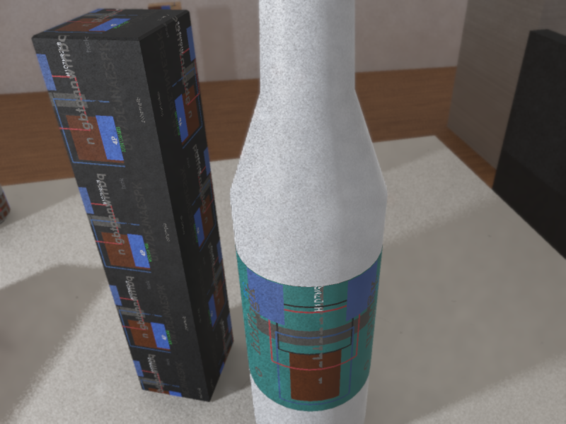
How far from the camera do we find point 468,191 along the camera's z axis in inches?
17.23

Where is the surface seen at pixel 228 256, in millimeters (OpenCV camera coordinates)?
(-42, 34, 374)

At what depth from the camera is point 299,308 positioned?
7.16 inches

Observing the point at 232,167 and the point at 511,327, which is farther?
the point at 232,167

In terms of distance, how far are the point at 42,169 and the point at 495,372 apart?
189.4cm

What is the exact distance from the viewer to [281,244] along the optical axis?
0.547ft

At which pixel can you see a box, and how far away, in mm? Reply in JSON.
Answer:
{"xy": [146, 186], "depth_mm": 192}

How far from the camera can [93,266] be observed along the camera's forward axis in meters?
0.369

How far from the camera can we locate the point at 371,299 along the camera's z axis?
196 mm

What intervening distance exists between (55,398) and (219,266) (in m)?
0.121

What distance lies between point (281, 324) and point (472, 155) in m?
1.792

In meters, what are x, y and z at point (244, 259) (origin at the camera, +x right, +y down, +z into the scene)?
(-0.015, 0.018, 0.186)

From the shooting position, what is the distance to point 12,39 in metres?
2.415

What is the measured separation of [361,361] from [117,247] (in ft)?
0.388

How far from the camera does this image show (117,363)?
0.960 ft

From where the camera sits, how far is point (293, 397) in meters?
0.213

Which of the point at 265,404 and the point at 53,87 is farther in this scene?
the point at 265,404

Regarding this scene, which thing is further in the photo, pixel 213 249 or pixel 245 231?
pixel 213 249
